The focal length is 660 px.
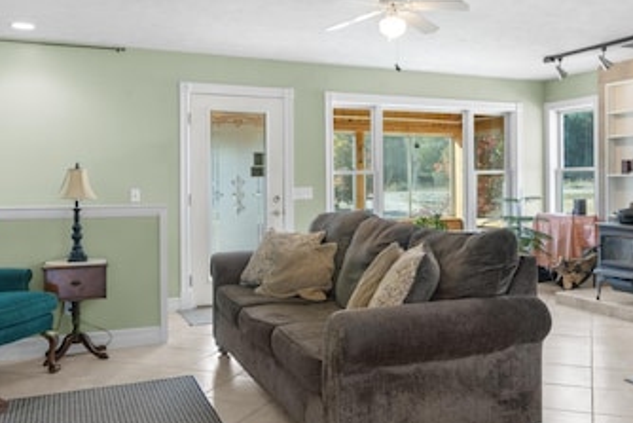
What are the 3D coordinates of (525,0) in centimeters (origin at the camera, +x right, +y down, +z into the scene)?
(145, -146, 444)

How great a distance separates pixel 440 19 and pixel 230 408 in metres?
3.23

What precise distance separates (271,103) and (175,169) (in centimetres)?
115

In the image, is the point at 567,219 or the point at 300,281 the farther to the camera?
the point at 567,219

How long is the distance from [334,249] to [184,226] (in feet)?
8.68

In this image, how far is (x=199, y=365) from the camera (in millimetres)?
4453

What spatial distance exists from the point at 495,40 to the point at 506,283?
11.1 feet

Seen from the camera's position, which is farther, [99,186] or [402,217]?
[402,217]

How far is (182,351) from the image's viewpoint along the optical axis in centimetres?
482

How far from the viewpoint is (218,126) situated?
649cm

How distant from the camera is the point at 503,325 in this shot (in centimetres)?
278

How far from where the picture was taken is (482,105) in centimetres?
754

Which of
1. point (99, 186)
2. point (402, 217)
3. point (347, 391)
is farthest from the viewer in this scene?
point (402, 217)

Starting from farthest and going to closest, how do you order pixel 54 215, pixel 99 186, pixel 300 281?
pixel 99 186 > pixel 54 215 > pixel 300 281

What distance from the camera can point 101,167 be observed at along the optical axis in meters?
6.08

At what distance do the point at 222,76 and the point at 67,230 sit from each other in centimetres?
227

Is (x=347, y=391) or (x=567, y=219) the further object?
(x=567, y=219)

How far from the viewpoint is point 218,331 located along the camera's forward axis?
449 centimetres

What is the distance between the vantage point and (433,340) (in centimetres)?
266

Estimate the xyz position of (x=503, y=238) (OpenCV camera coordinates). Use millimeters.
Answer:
(841, 119, 2917)

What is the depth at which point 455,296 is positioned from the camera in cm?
289

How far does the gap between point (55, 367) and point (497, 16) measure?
3898mm

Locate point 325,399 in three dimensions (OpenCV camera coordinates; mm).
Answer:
(41, 738, 2649)
